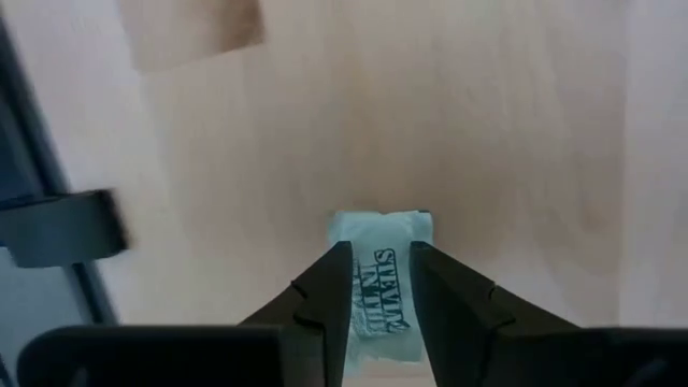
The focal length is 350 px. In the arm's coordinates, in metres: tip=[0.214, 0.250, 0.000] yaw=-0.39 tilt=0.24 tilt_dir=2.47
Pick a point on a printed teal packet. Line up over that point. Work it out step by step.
Printed teal packet: pixel (378, 242)
Where the gripper would land: (380, 251)
Offset right in the image ~ -0.001 m
Offset up in the image ~ 0.003 m
Image right, in the arm's axes = (cos(yaw), sin(yaw)) = (cos(-0.39), sin(-0.39)) = (0.925, -0.380)
Image up, in the arm's axes = (-sin(yaw), cos(yaw)) = (0.380, 0.925)
Move = offset right * image right + offset up * image up = -0.001 * (0.925, -0.380) + 0.003 * (0.380, 0.925) = (0.000, 0.003) m
Goal = tip + move = (0.214, 0.250) + (0.000, 0.003) = (0.214, 0.253) m
Length of the move = sqrt(0.000**2 + 0.003**2) = 0.003 m
Lined up before the move (within 0.02 m)? 0.003 < 0.02, so yes
